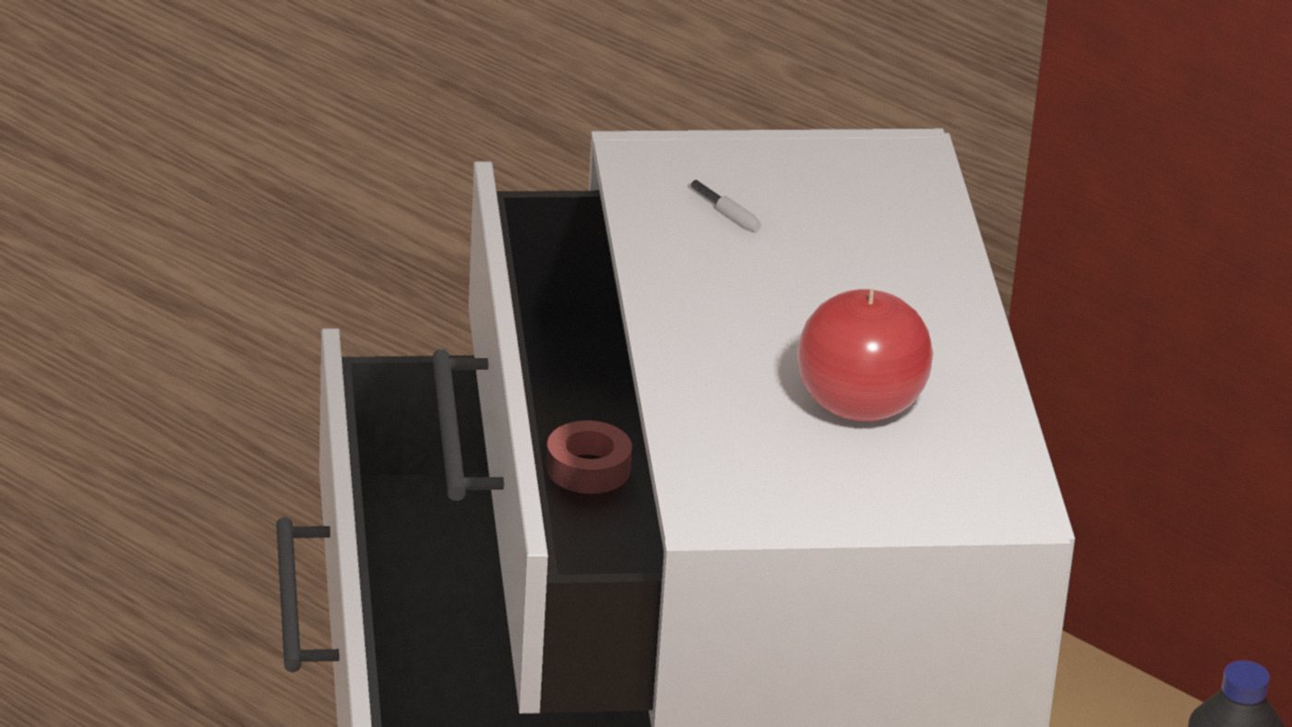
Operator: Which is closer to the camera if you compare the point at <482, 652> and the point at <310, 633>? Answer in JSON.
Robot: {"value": "point at <482, 652>"}
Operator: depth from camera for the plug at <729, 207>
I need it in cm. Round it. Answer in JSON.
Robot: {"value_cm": 283}
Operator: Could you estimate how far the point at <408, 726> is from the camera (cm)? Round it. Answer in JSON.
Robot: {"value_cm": 280}
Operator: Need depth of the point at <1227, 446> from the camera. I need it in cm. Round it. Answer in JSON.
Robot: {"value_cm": 347}
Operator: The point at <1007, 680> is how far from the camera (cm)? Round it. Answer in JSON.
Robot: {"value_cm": 261}
